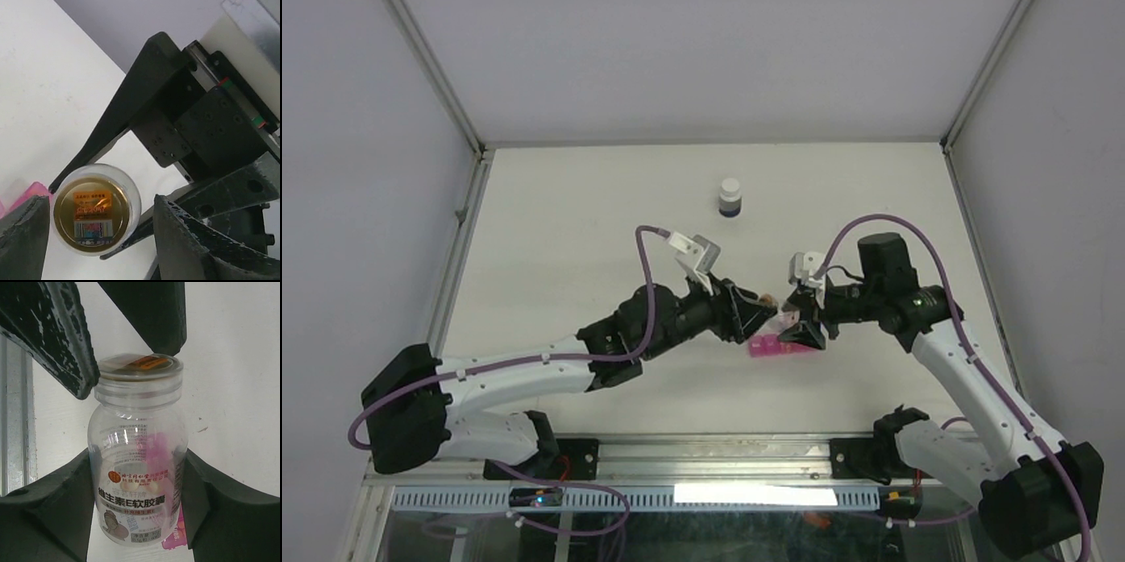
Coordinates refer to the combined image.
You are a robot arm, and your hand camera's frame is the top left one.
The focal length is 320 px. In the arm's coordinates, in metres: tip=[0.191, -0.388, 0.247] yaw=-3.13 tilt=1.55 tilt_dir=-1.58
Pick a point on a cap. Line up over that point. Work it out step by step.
Cap: pixel (95, 211)
Spot straight below the gripper: (100, 202)
Gap right in the image: about -0.001 m
Gap up in the image: about -0.004 m
Image right, in the arm's axes = (cos(yaw), sin(yaw)) = (cos(-3.13), sin(-3.13)) = (-1.000, -0.012)
Image up, in the arm's axes = (-sin(yaw), cos(yaw)) = (0.012, -1.000)
Move = gap right * image right + gap up * image up = -0.001 * (-1.000, -0.012) + (-0.004) * (0.012, -1.000) = (0.001, 0.004) m
Goal = tip + move = (0.191, -0.388) + (0.001, 0.004) = (0.192, -0.384) m
Distance to move = sqrt(0.001^2 + 0.004^2) = 0.004 m
Already lined up (within 0.02 m)? 0.004 < 0.02, so yes
